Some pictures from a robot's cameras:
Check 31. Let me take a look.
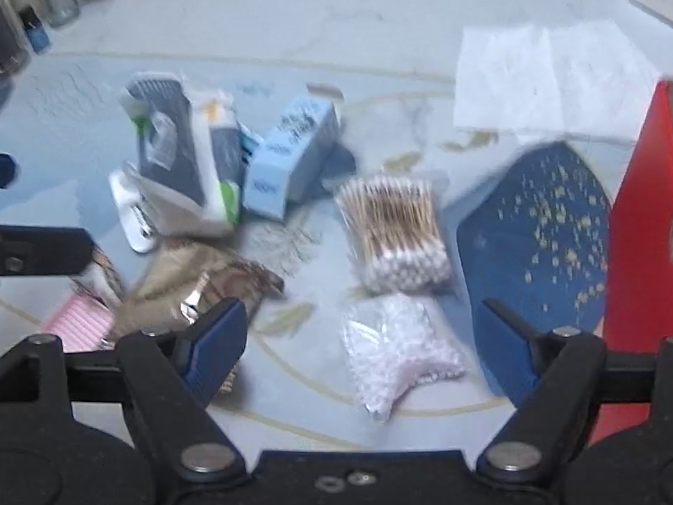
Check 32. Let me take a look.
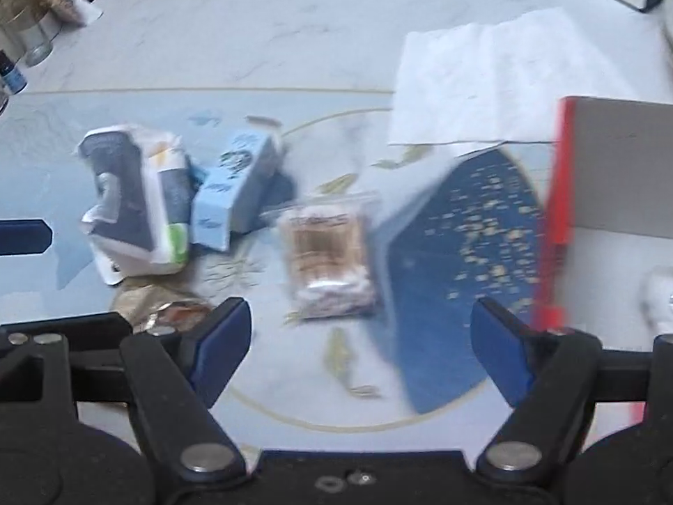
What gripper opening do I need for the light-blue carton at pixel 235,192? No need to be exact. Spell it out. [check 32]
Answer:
Four centimetres
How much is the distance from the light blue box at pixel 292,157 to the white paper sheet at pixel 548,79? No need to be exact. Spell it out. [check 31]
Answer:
Twenty-one centimetres
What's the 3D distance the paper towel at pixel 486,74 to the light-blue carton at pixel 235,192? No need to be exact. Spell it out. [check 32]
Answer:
Twenty-two centimetres
